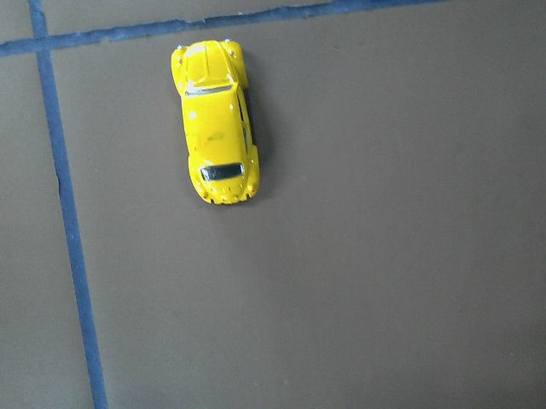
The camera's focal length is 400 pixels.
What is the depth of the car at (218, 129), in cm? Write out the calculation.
Real size ≈ 10.8 cm
Edges: (203, 41), (231, 203)
Apparent size = sqrt((231 - 203)^2 + (203 - 41)^2) = 164 px
Depth = focal length * real size / apparent size = 400 * 10.8 / 164 = 26.3 cm
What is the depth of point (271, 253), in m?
0.287
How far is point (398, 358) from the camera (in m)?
0.291
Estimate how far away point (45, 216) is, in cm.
28.5
